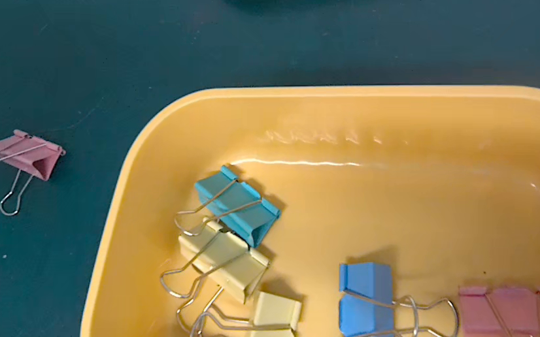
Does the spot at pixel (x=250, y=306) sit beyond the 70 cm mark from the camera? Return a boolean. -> false
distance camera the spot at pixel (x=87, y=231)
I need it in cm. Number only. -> 32.2
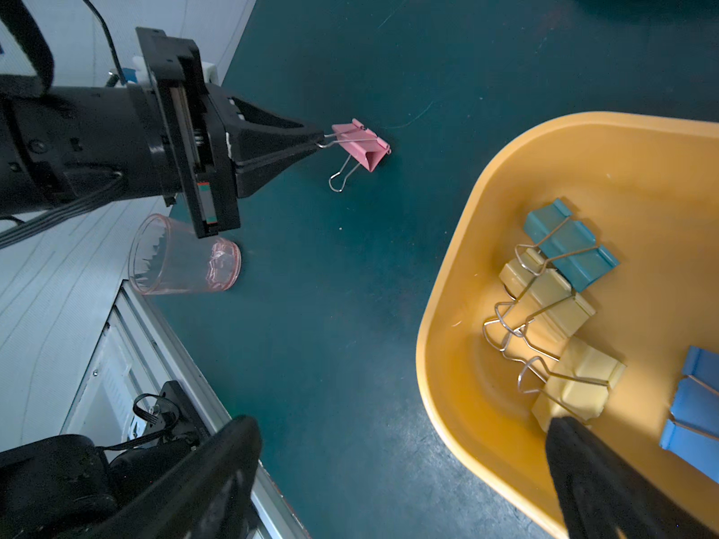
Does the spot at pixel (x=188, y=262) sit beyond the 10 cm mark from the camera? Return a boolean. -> true
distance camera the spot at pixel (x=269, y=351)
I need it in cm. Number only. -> 32.1
